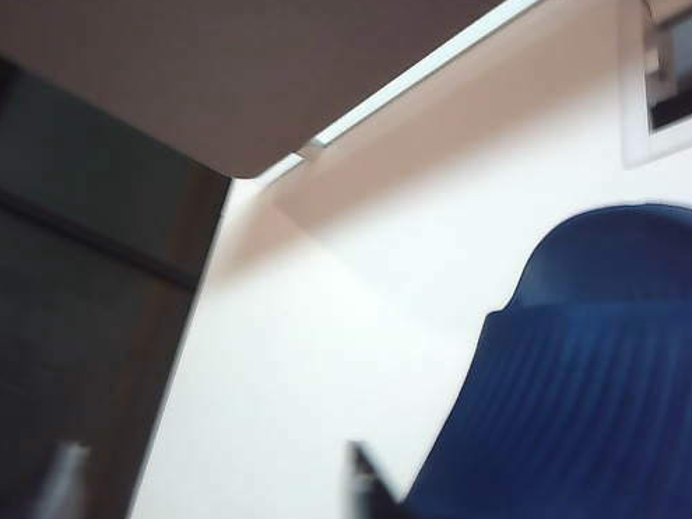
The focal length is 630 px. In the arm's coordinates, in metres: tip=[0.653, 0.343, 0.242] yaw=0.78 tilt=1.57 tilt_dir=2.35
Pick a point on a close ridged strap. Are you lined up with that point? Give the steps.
Close ridged strap: pixel (579, 400)
Spot straight below the gripper: below the image
Error right in the image ≈ 0.004 m
Error up in the image ≈ 0.064 m
Image right, in the arm's axes = (cos(yaw), sin(yaw)) = (cos(0.78), sin(0.78)) = (0.711, 0.703)
Image up, in the arm's axes = (-sin(yaw), cos(yaw)) = (-0.703, 0.711)
Move = error right * image right + error up * image up = 0.004 * (0.711, 0.703) + 0.064 * (-0.703, 0.711) = (-0.042, 0.048) m
Goal = tip + move = (0.653, 0.343) + (-0.042, 0.048) = (0.611, 0.391) m
Distance to move = sqrt((-0.042)^2 + 0.048^2) = 0.064 m
Lined up (within 0.02 m)? 0.064 >= 0.02, so no
